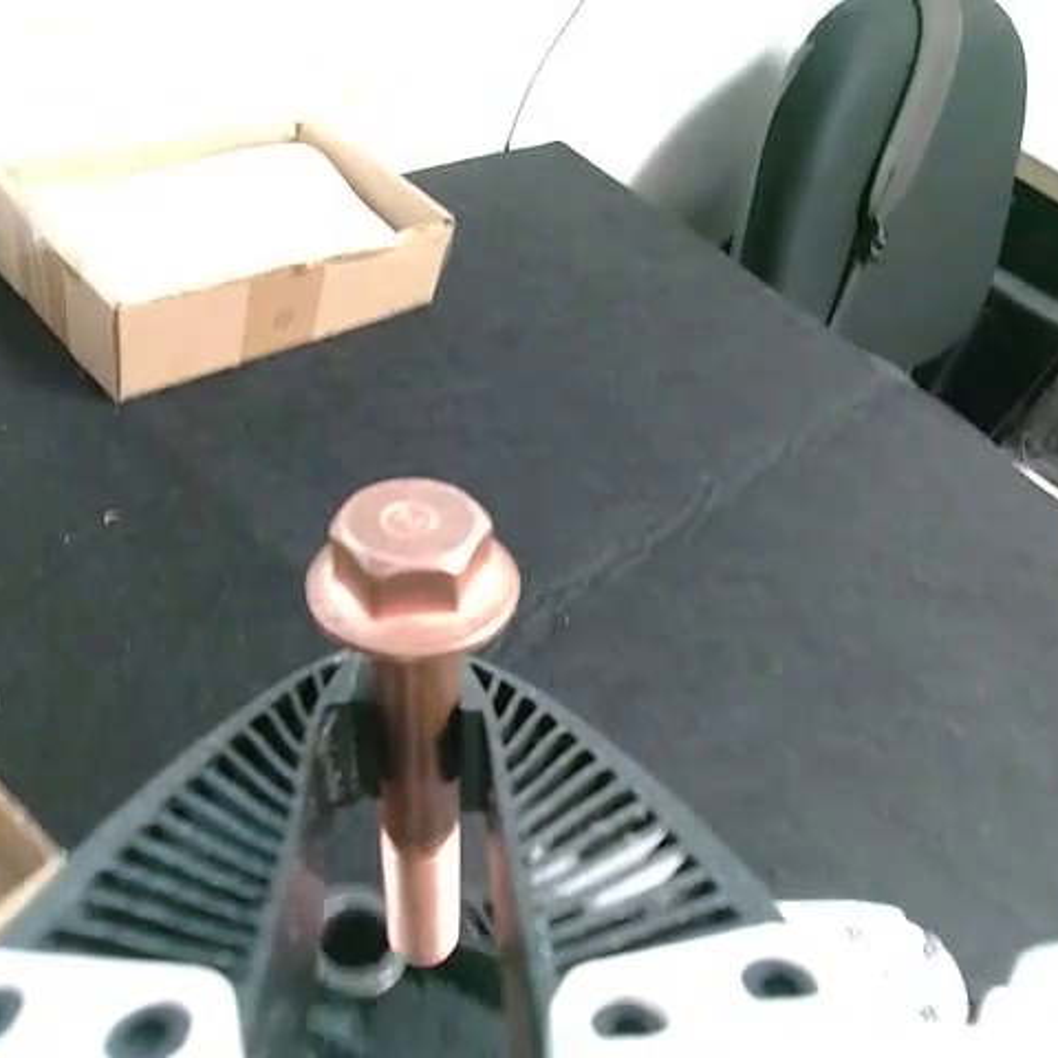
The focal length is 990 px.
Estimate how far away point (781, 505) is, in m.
0.544
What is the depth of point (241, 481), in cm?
45.6
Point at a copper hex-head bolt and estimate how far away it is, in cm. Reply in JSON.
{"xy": [413, 583], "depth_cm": 10.2}
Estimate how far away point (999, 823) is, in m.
0.404
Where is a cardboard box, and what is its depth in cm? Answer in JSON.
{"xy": [144, 347], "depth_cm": 47.6}
